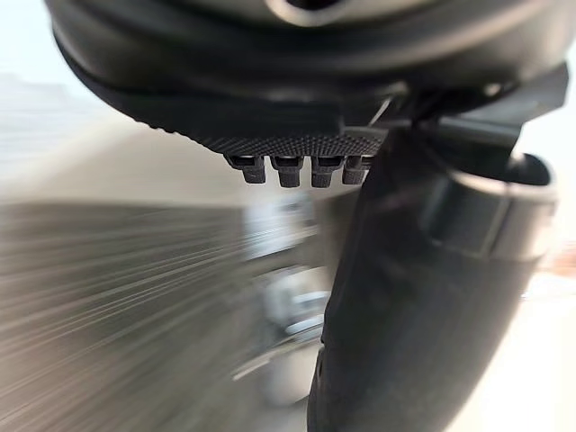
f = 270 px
**Pixel (354, 71) from pixel (365, 370), distance, in cm? Tell me briefly.**
Best guess: 6 centimetres.

**How far from the camera would you say pixel (444, 349) is, in cm? Tell me briefly.**
Approximately 6 centimetres.

**Determine the distance from pixel (255, 171) to pixel (385, 380). Use cm. Tell me briefly.**
The distance is about 9 centimetres.

